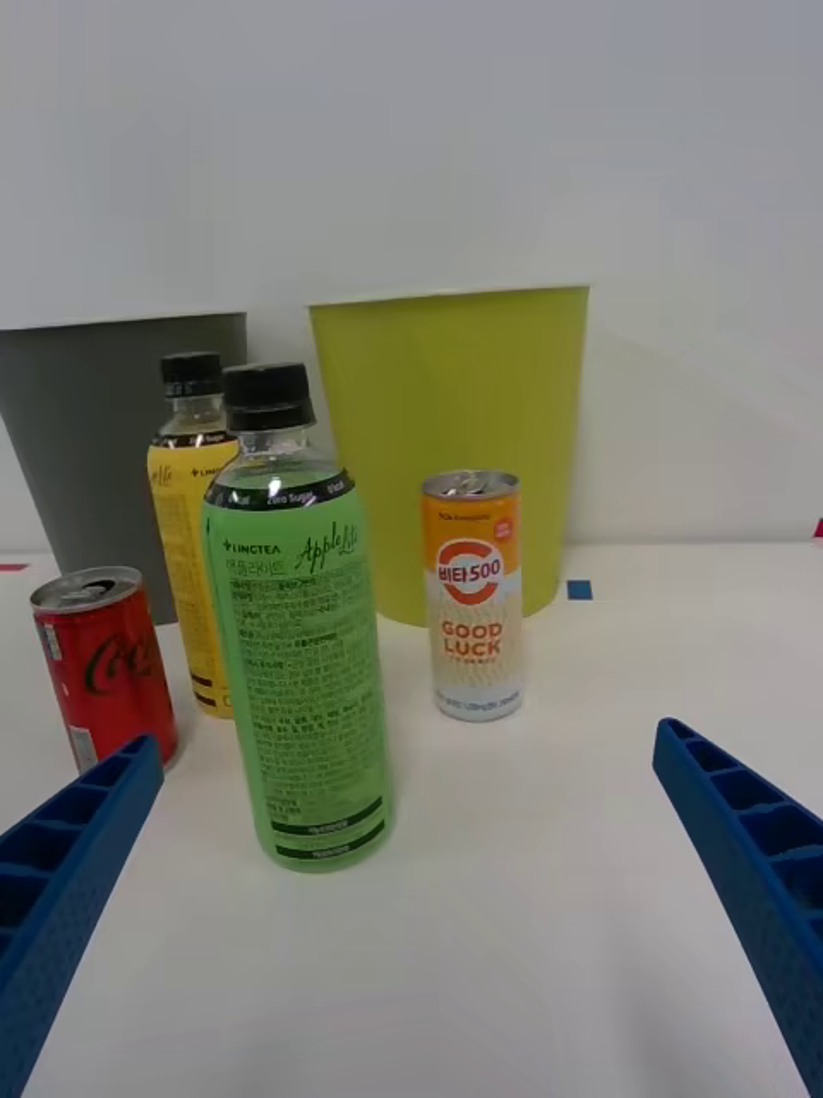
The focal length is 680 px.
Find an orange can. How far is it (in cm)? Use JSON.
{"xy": [472, 592], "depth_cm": 34.8}
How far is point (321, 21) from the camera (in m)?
0.49
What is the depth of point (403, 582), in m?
0.49
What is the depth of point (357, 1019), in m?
0.23
